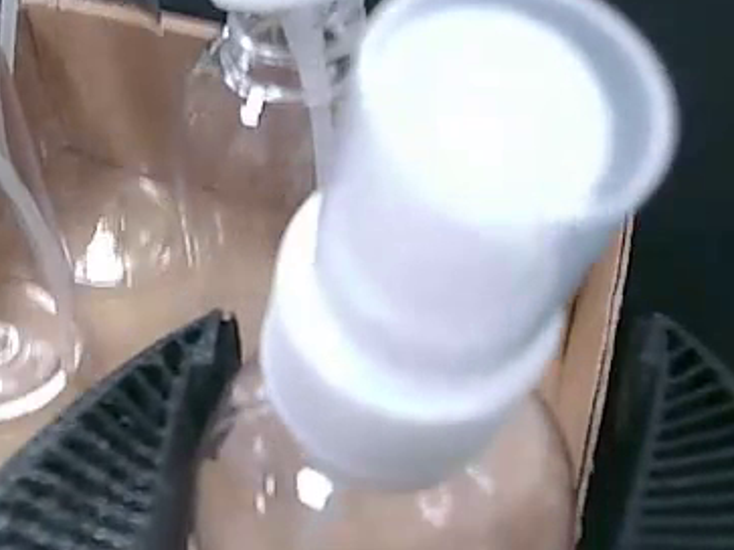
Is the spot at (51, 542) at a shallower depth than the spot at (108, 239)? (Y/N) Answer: Y
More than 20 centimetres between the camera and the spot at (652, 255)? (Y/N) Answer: Y
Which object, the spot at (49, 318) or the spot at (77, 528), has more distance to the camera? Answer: the spot at (49, 318)
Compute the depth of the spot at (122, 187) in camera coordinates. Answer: 26.3 centimetres
